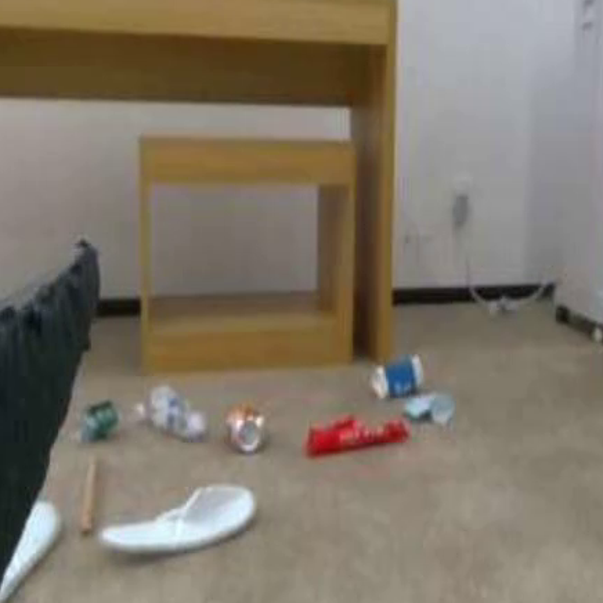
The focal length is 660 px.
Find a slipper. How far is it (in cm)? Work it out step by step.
Pixel: (220, 509)
Edges: (124, 551), (252, 496)
Apparent size = √((252 - 124)² + (551 - 496)²) = 139 px
True size ≈ 22.2 cm
Depth = focal length × true size / apparent size = 660 × 22.2 / 139 = 105.4 cm
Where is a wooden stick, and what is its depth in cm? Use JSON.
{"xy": [90, 479], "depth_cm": 121.9}
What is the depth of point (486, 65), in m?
2.52
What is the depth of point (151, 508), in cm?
114.8
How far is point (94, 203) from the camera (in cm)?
223.9
